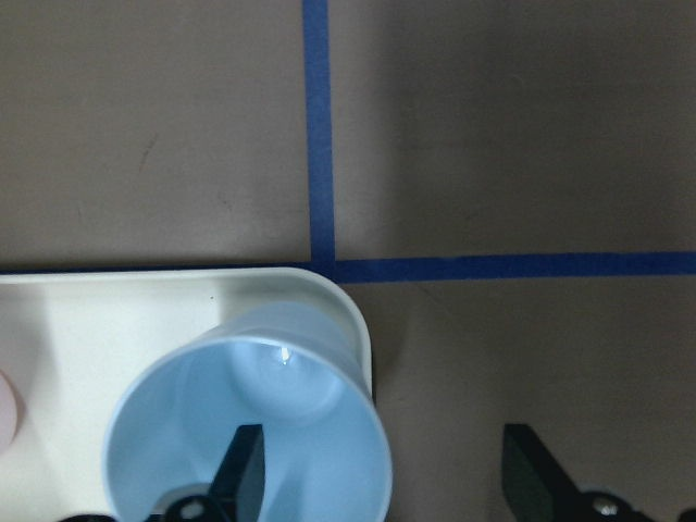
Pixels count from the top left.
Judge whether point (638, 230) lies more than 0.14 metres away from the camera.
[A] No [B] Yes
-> B
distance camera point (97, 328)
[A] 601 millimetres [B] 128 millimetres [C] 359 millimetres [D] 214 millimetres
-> D
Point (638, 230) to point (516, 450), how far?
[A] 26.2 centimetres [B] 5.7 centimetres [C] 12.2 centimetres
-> C
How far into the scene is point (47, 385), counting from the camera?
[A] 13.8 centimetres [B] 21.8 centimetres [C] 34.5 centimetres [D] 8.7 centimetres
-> B
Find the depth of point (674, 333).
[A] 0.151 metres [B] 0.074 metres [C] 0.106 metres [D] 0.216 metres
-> D
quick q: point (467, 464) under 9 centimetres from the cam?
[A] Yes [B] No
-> B
